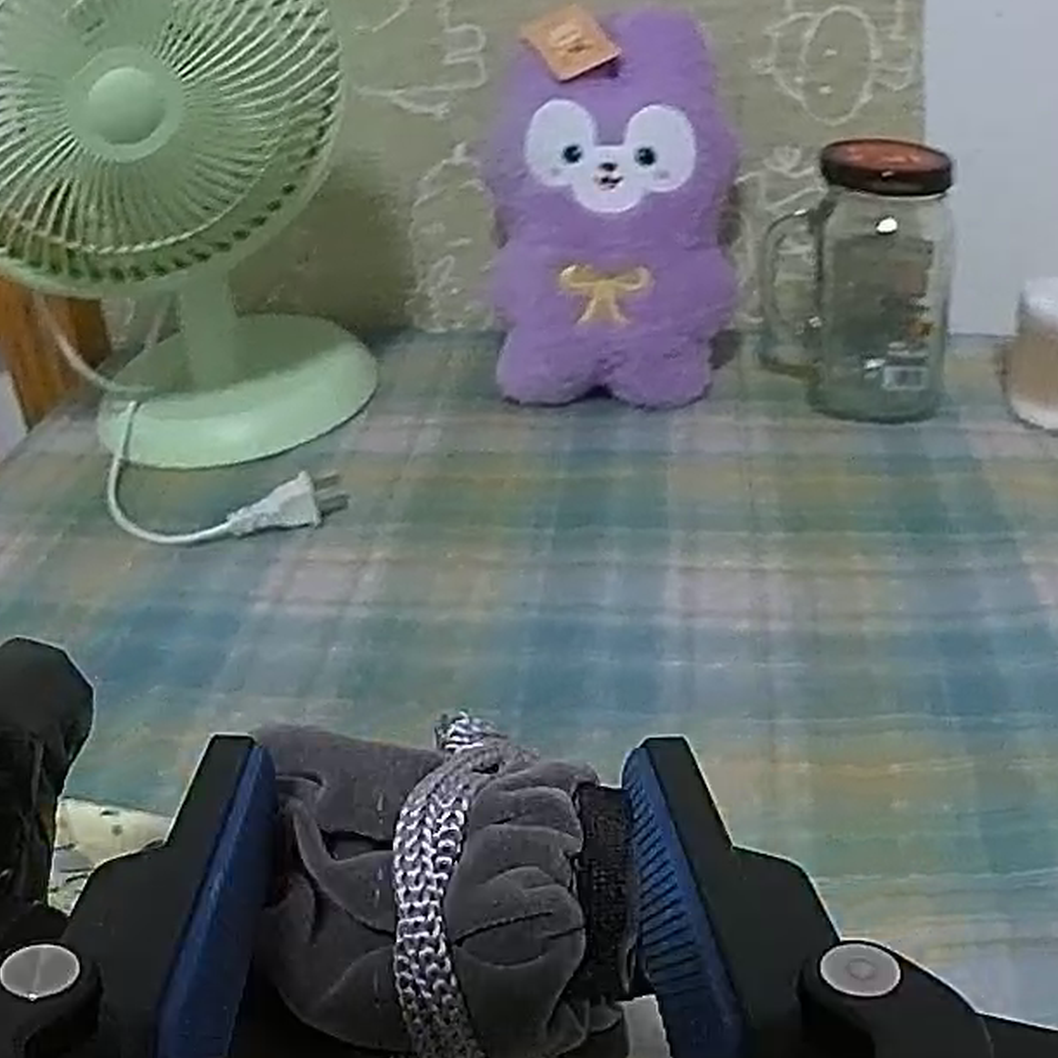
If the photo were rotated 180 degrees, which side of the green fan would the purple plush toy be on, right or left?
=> Left
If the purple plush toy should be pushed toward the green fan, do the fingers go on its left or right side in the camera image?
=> Right
